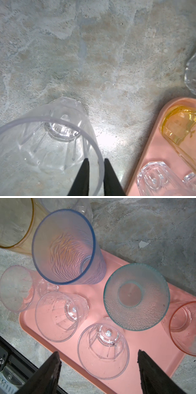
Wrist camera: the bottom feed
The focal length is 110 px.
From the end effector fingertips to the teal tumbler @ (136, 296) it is 8.2 cm.
